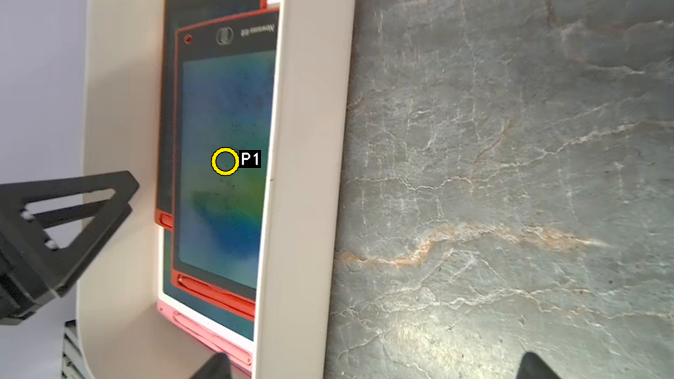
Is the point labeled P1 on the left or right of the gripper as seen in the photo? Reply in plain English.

Pretty sure it's left.

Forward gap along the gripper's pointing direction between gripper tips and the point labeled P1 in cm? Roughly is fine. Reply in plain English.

Estimated 21 centimetres.

